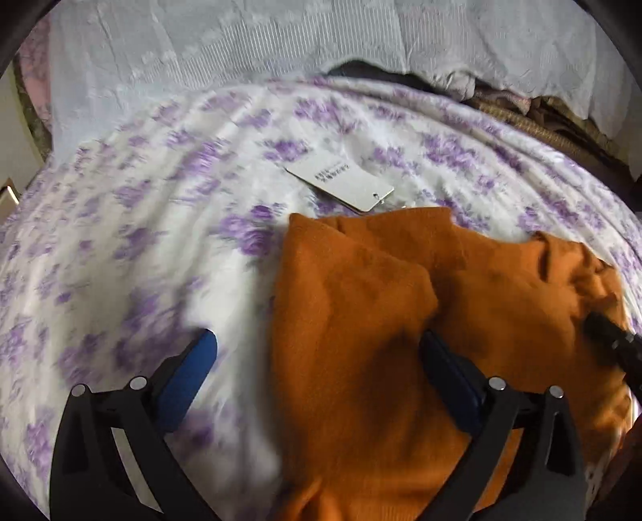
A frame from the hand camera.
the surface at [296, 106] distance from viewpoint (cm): 25.7
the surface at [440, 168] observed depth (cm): 20.6
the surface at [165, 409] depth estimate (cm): 6.0
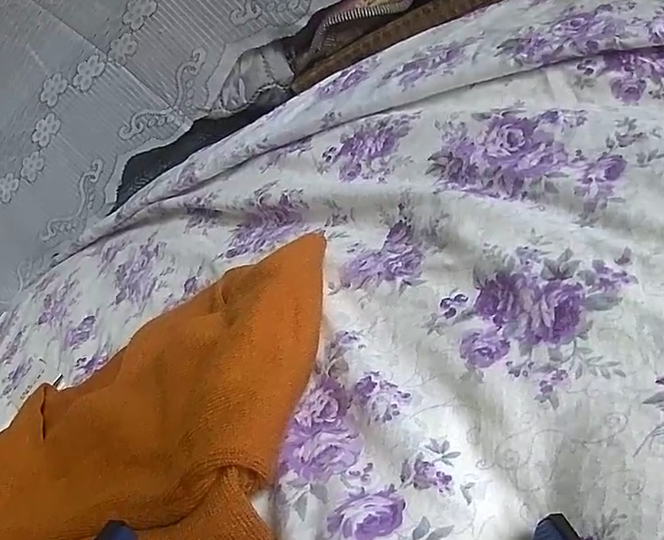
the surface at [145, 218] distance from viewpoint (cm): 47.3
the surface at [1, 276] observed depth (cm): 75.1
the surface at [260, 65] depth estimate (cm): 57.3
